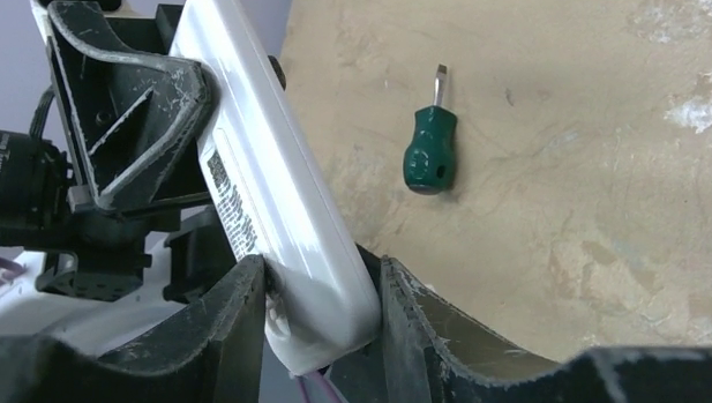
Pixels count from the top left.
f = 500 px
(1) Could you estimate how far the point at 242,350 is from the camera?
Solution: Maybe 9.7 cm.
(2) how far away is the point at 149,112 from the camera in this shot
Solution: It's about 18.0 cm away.
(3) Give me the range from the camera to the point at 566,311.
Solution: 26.8 cm or so.
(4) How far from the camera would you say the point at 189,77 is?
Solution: The depth is 15.3 cm.
